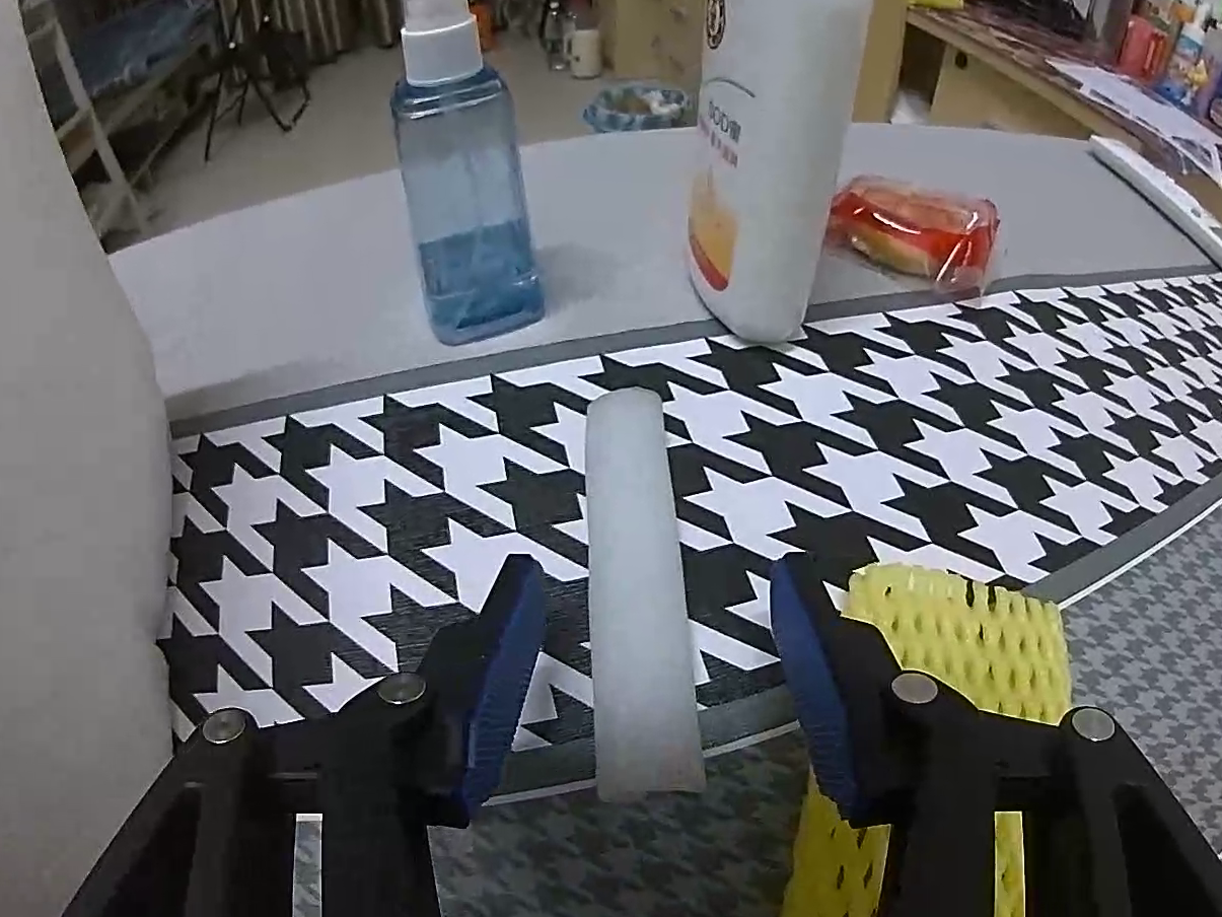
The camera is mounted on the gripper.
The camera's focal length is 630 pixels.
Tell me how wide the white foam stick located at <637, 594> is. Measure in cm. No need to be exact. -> 2 cm
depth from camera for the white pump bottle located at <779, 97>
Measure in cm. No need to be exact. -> 15 cm
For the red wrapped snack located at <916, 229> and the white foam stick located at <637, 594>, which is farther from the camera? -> The red wrapped snack
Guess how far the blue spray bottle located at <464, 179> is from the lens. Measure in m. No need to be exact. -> 0.17 m
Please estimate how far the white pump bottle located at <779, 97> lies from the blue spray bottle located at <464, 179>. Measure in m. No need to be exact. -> 0.09 m
